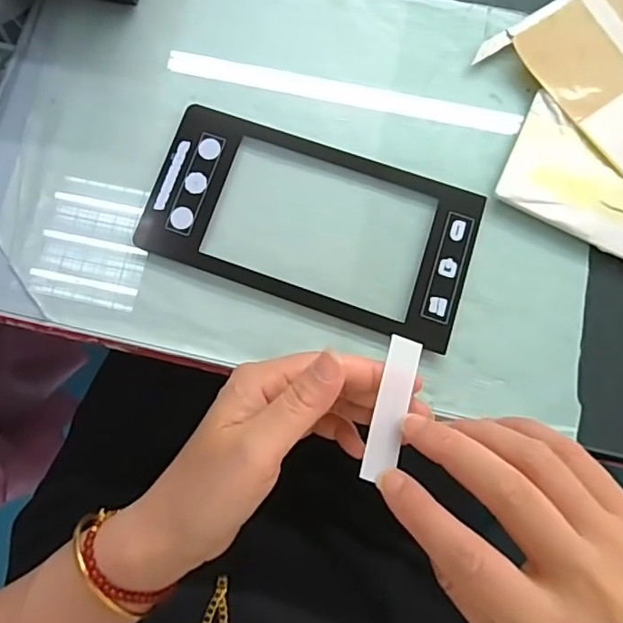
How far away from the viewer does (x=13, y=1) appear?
33.1 centimetres

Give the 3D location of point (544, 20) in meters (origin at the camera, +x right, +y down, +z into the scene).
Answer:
(0.155, -0.195, 0.335)

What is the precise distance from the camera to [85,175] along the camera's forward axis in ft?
1.076

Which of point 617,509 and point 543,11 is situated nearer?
point 617,509

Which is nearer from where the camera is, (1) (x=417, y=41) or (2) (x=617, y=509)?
(2) (x=617, y=509)

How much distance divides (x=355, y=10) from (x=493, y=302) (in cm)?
21.7

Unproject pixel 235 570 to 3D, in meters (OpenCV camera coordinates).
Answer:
(-0.059, 0.186, 0.447)

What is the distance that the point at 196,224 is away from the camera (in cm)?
32.6

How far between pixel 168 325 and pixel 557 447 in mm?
213

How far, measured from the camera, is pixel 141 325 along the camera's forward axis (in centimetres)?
32.8

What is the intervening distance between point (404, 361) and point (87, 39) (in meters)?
0.294

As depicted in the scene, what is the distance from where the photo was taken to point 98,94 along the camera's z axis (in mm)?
331

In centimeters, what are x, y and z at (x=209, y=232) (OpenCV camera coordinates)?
(-6.5, -5.2, 32.8)

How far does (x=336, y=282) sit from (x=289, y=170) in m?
0.077

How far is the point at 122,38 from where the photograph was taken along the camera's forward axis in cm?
33.3

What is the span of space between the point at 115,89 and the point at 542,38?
0.941ft

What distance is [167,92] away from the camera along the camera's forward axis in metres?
0.329

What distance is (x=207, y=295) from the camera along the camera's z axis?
1.084 ft

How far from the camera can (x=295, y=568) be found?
1.490ft

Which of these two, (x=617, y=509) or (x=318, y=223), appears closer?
(x=617, y=509)

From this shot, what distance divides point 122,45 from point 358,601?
17.14 inches
